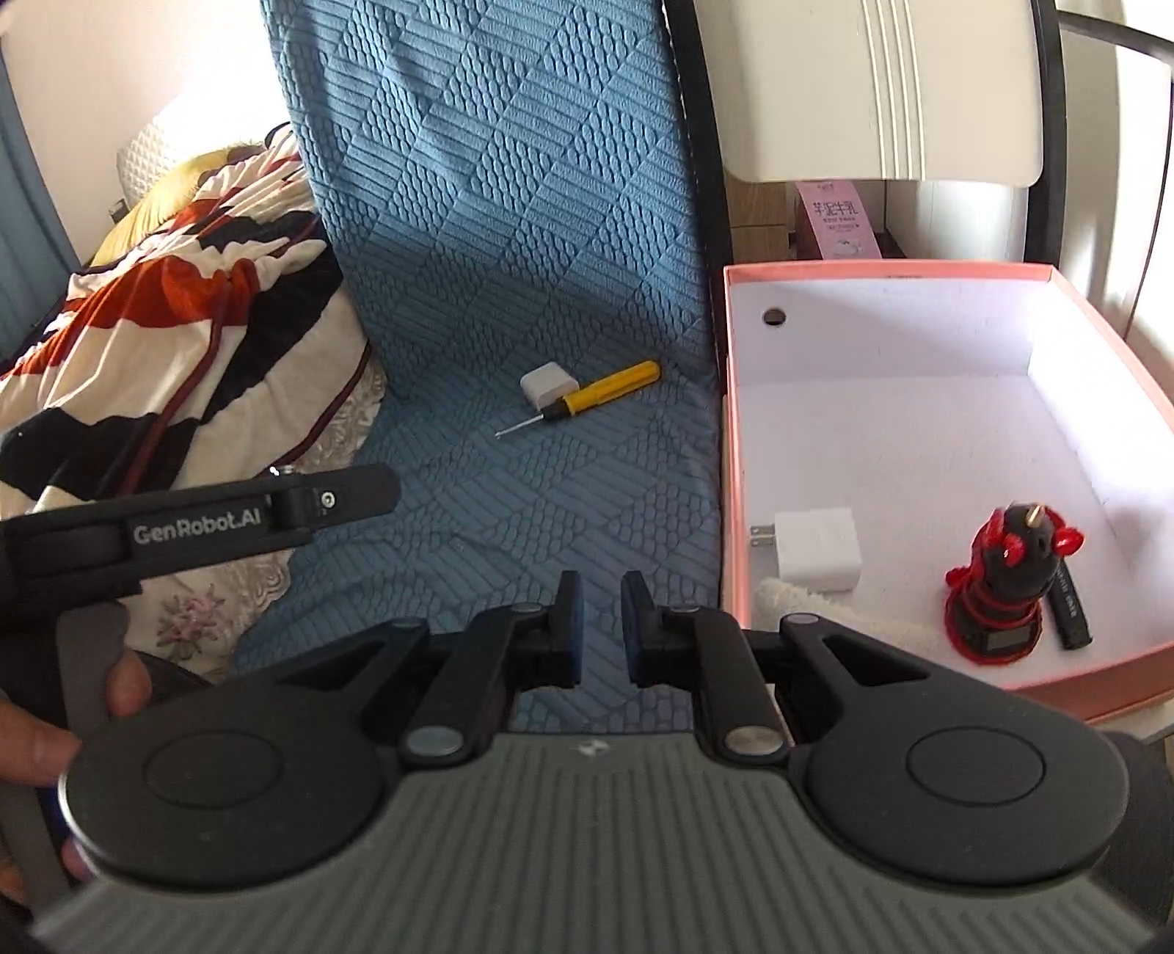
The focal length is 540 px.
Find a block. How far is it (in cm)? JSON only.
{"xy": [548, 386], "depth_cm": 48.8}
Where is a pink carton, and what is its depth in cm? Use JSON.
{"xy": [836, 221], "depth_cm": 111.2}
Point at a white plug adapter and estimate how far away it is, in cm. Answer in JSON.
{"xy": [816, 551], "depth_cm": 29.9}
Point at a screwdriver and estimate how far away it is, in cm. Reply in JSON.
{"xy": [602, 391], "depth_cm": 48.4}
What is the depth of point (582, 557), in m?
0.373
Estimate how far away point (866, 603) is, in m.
0.294
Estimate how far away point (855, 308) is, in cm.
39.3
